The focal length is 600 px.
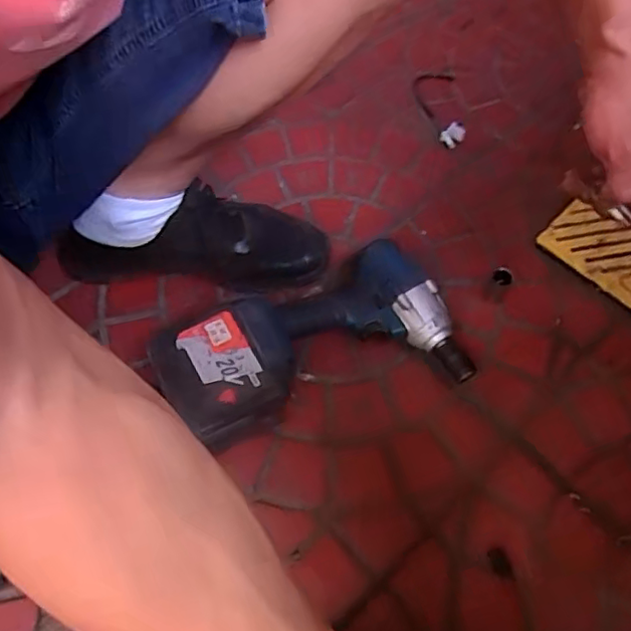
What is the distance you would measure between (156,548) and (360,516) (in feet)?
1.00

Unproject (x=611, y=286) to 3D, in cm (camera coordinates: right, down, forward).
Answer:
(32.2, -3.1, 65.6)

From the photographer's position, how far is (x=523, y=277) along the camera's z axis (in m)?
0.67

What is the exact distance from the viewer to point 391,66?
0.85m

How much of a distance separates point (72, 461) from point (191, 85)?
0.27 meters

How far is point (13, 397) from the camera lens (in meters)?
0.26

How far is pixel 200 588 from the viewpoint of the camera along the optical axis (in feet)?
0.90

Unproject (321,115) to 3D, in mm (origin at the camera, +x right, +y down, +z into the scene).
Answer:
(7, -267, 804)

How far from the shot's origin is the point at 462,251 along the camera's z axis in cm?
68.8

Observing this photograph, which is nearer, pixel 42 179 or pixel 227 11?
pixel 227 11

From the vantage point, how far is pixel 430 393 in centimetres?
60.1

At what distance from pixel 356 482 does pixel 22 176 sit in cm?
38.1

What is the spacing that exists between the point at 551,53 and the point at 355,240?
39.2cm

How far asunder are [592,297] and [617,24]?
0.30 metres

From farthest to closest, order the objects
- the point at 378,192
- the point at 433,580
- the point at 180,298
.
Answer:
the point at 378,192, the point at 180,298, the point at 433,580

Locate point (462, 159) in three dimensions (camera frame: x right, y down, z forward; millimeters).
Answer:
(187, -198, 767)

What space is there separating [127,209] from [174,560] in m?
0.37

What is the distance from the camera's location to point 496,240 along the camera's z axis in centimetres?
69.4

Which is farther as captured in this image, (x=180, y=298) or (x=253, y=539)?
(x=180, y=298)

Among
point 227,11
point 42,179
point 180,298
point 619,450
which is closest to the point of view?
point 227,11

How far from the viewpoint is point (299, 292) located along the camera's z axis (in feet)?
2.16

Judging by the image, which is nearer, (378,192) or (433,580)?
(433,580)

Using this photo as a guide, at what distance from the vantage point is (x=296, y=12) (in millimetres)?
381
